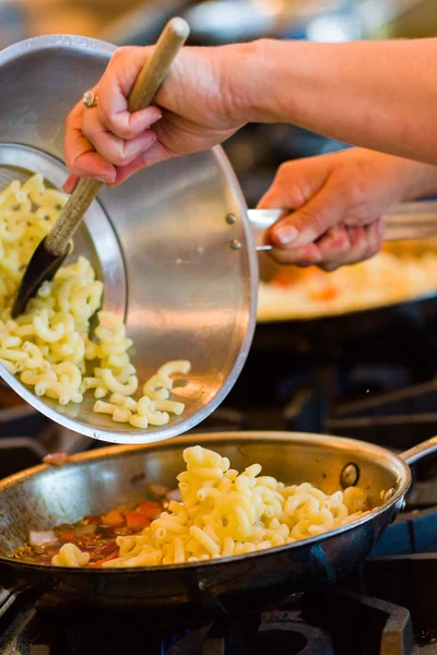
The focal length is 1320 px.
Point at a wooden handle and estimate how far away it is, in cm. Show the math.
Position in the image: (134, 104)
Opposite edges: (51, 252), (182, 19)
Span in pixels = √((182 − 51)² + (252 − 19)²) = 267 px
True span ≈ 20.0 cm
Distance = focal length × true span / span in pixels = 1320 × 20.0 / 267 = 98.9 cm
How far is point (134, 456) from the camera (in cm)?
117.5
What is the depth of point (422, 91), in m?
1.00
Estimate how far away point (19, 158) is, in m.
1.17
